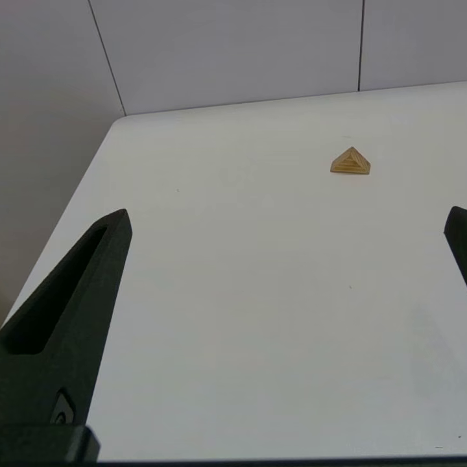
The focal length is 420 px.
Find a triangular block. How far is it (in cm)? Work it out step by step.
Location: (351, 163)
Edges: (335, 159), (368, 161)
Apparent size = √((368 − 335)² + (161 − 159)²) = 33 px
Real size ≈ 4.0 cm
Distance from the camera = focal length × real size / apparent size = 420 × 4.0 / 33 = 50.9 cm
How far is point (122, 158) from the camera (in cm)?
60.6
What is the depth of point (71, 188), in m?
0.82
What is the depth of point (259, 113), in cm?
68.0
